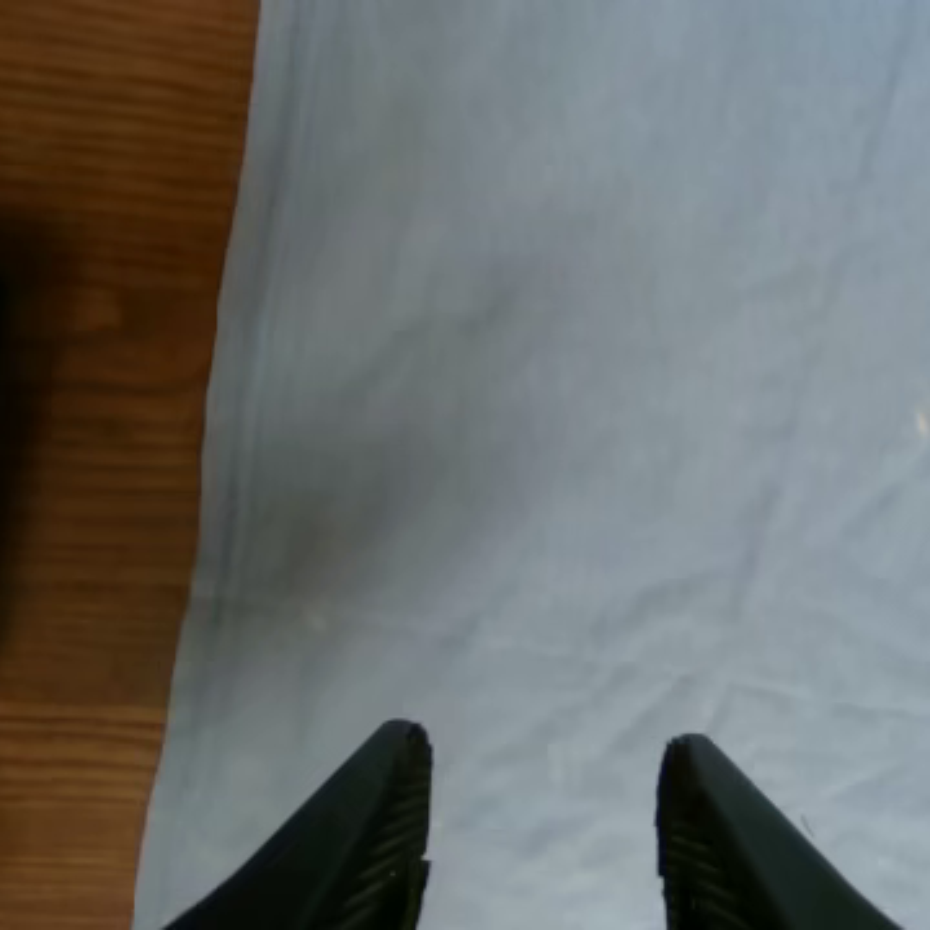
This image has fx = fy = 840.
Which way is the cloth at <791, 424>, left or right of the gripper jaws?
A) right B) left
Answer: A)
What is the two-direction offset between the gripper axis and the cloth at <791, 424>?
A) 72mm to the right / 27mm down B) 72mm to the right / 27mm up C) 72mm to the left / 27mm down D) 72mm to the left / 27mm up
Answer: A)
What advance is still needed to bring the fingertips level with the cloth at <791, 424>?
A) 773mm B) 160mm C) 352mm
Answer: B)
